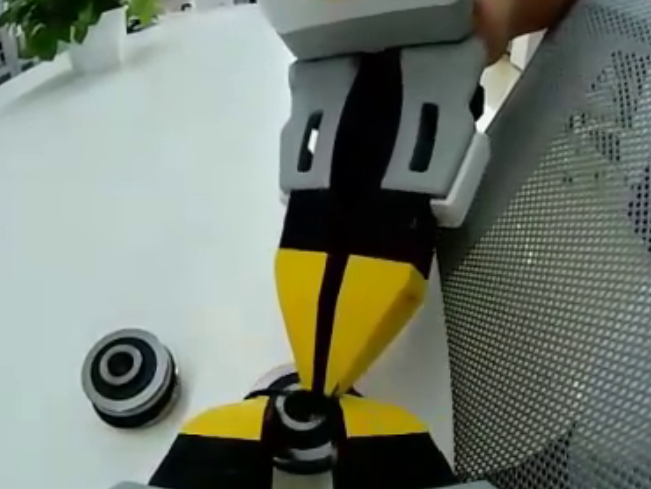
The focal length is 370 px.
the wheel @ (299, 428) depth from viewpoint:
11.8 centimetres
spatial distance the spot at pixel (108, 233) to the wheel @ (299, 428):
18.9 centimetres
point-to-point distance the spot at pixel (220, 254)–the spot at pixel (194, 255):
1.6 centimetres
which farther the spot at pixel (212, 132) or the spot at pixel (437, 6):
the spot at pixel (212, 132)
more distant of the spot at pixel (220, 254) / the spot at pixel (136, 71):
the spot at pixel (136, 71)
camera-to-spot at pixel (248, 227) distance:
23.0 centimetres
